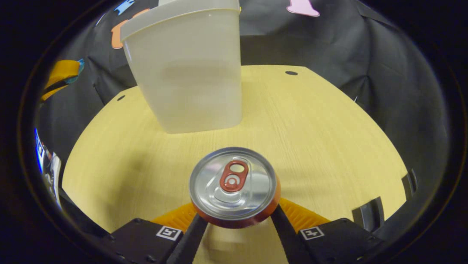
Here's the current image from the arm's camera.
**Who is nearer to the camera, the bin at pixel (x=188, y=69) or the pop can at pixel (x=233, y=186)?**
The pop can.

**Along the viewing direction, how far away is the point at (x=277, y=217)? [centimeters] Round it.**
Roughly 9 cm.

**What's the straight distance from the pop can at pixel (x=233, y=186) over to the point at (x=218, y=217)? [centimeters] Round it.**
Roughly 3 cm.

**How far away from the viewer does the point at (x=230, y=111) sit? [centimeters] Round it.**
Roughly 25 cm.

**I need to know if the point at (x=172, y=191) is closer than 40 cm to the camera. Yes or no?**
Yes.

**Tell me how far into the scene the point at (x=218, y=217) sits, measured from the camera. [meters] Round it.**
Roughly 0.08 m.

